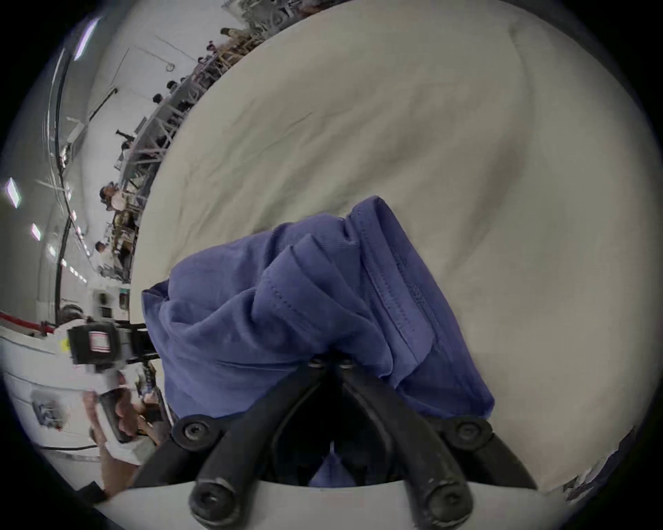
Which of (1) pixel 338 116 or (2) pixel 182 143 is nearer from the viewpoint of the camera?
(1) pixel 338 116

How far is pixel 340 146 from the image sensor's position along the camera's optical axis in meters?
0.127

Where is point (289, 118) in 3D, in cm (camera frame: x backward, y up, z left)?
(-16.7, 15.5, 4.4)

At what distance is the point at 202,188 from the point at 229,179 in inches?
3.29

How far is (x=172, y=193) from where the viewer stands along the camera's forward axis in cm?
35.0

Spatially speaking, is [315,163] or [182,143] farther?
[182,143]

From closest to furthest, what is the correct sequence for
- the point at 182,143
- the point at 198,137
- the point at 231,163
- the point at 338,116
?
1. the point at 338,116
2. the point at 231,163
3. the point at 198,137
4. the point at 182,143

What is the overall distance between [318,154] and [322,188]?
0.109 ft

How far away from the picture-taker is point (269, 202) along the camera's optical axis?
0.152 m

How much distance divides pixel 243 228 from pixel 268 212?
3.2 cm

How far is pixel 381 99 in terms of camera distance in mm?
118

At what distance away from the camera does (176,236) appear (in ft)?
0.878

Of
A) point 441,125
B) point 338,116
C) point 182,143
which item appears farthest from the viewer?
point 182,143

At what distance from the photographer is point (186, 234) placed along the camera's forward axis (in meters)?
0.240

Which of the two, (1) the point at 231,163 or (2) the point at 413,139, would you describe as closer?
(2) the point at 413,139

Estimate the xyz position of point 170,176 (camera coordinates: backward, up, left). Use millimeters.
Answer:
(-430, 274, 497)

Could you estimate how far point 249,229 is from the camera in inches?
6.33

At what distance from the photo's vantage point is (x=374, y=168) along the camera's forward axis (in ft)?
0.372

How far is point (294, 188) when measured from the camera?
0.141 metres

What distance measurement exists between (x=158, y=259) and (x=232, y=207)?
31.6 centimetres

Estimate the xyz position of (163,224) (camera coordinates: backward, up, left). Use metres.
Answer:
(-0.346, 0.095, 0.398)

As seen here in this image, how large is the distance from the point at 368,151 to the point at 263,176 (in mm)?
101

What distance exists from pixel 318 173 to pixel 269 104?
0.604 feet
